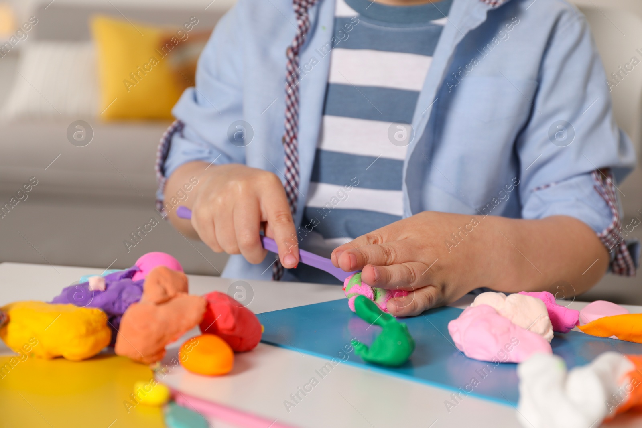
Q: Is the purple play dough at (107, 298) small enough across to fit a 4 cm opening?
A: no
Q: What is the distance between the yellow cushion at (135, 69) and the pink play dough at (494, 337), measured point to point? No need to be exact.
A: roughly 160 cm
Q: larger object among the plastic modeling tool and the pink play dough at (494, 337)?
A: The plastic modeling tool.
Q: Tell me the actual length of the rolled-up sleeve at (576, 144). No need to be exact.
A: Looks like 25 cm.
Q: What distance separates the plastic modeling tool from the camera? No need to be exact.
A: I'd say 67 cm.
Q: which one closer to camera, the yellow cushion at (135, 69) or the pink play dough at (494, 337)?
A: The pink play dough, by the look of it.
